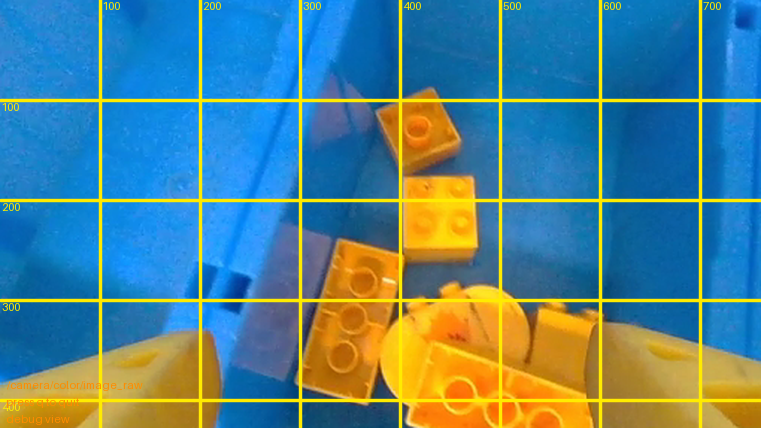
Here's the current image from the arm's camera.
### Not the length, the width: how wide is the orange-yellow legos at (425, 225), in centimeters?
Roughly 3.2 cm.

